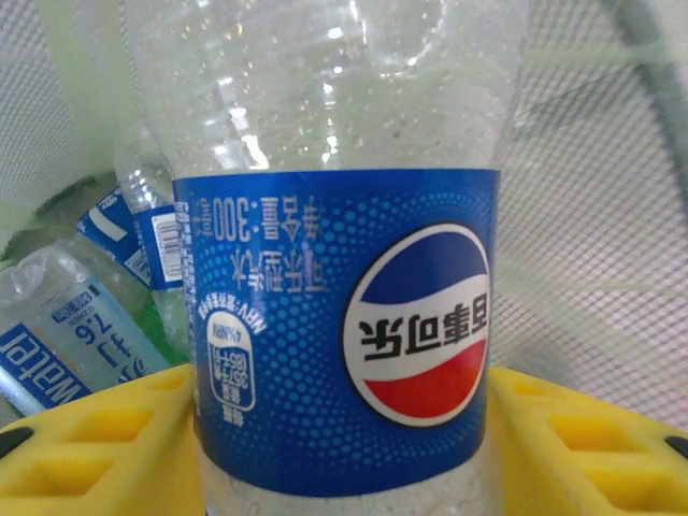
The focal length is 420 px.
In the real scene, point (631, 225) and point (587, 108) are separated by 4.3 centimeters, point to point.
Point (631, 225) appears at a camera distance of 14.3 centimeters.
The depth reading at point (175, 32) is 7.0 centimeters.
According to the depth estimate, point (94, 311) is 19.2 centimeters from the camera.
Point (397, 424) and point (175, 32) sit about 7.3 centimeters from each other.
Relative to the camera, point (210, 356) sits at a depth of 6.5 centimeters.
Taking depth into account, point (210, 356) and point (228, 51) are 4.9 centimeters apart.
